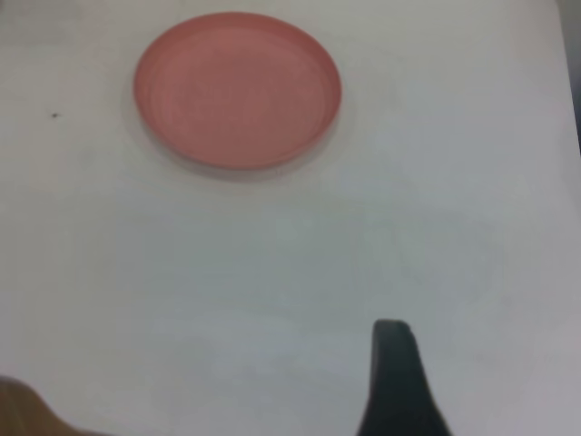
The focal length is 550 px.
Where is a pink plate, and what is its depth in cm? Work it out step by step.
Pixel: (239, 90)
Opposite edges: (134, 90), (340, 90)
Apparent size = 340 - 134 = 206 px
Real size: about 20.5 cm
Distance from the camera = focal length * real size / apparent size = 550 * 20.5 / 206 = 54.7 cm
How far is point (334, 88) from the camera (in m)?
0.568
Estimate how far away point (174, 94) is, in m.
0.557
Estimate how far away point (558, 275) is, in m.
0.487
